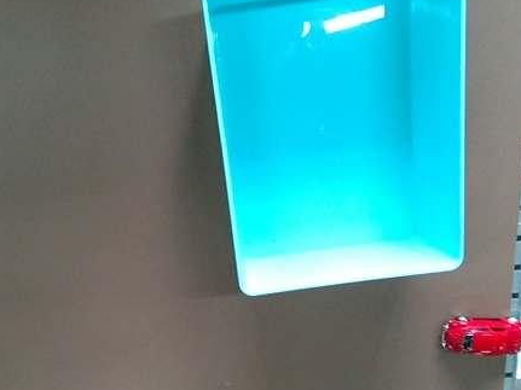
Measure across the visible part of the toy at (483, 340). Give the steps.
Actual size: about 4.9 cm
Opposite edges: (483, 318), (483, 355)
Size in the image = 355 - 318 = 37 px
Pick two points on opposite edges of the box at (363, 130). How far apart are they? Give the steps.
Actual size: about 26.0 cm
Opposite edges: (219, 130), (464, 130)
Size in the image = 464 - 219 = 245 px
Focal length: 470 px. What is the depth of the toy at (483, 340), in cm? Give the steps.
Distance = focal length * actual size / size in the image = 470 * 4.9 / 37 = 62.2 cm
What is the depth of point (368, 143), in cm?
56.0
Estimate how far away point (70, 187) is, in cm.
57.2
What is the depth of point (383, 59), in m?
0.534
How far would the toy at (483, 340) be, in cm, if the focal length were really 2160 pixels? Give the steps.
Distance = focal length * actual size / size in the image = 2160 * 4.9 / 37 = 286.1 cm
